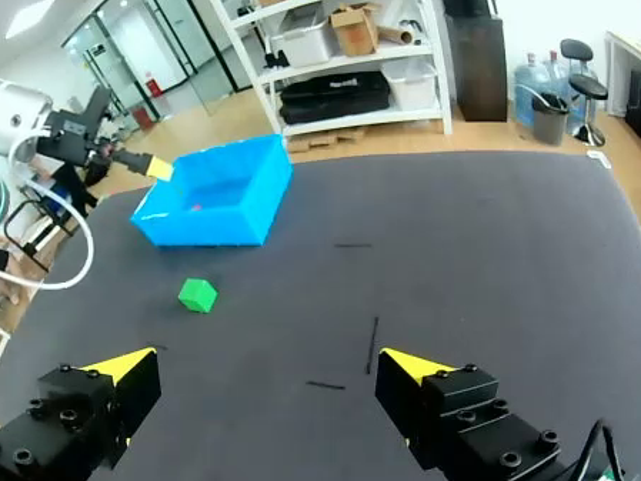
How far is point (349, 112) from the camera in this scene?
177.6 cm

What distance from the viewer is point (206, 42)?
9.886ft

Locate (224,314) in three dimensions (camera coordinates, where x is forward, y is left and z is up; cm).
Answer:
(33.6, 11.1, -8.8)

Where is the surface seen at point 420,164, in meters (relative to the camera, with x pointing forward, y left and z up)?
(0.419, -0.149, 0.111)

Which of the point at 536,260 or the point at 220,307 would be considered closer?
the point at 536,260

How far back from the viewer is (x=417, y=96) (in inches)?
61.92

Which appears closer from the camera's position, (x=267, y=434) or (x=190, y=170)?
(x=267, y=434)

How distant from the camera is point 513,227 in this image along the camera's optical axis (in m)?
0.303

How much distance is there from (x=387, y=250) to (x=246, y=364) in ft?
0.645

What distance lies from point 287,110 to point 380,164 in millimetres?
1599

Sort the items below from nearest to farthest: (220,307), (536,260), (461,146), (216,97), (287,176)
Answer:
(536,260)
(220,307)
(287,176)
(461,146)
(216,97)

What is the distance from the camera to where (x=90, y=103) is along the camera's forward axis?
0.886 ft

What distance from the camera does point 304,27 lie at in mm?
1326

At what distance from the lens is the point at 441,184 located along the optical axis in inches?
15.00

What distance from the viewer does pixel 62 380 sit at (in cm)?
5.3

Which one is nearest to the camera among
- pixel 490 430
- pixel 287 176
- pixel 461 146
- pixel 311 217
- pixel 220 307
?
pixel 490 430

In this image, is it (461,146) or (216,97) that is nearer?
(461,146)

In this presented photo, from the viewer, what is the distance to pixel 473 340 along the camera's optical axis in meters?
0.239

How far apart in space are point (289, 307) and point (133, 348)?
22.7 cm

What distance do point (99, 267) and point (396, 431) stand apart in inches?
22.88

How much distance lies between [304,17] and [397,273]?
1.709m

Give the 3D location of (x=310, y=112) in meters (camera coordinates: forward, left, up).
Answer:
(1.815, 0.046, 0.821)

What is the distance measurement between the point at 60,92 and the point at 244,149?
5.102m
